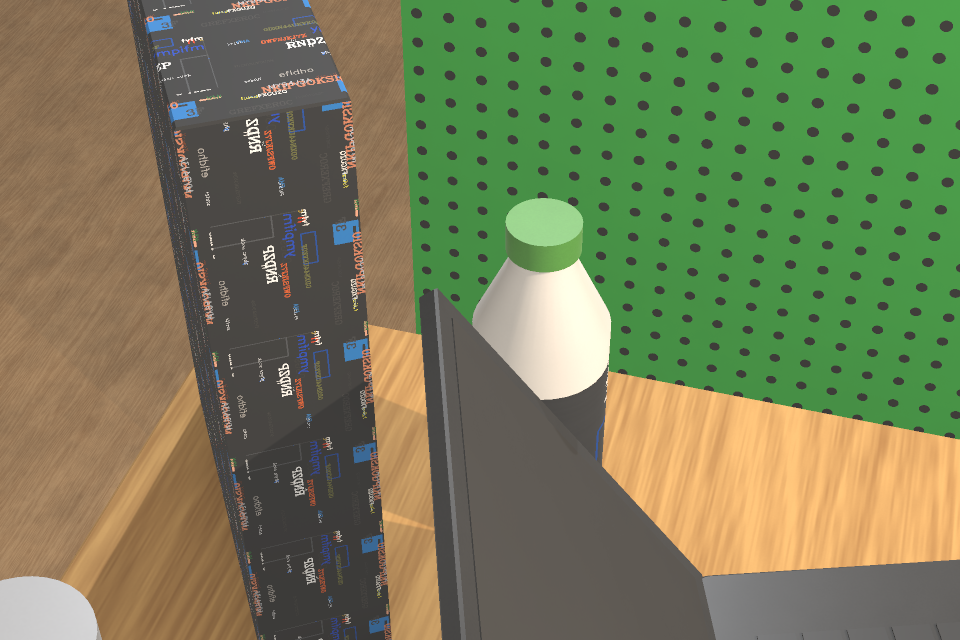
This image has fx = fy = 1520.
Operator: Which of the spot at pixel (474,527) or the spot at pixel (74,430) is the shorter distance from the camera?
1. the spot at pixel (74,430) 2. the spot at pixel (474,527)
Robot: 2. the spot at pixel (474,527)
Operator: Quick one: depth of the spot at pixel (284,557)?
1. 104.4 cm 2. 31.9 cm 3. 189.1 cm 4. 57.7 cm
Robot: 4. 57.7 cm
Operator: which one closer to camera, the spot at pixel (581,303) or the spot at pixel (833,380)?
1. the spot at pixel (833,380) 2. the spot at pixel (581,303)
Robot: 2. the spot at pixel (581,303)
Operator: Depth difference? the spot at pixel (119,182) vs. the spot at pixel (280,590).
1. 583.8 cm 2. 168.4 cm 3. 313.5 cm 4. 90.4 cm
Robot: 2. 168.4 cm
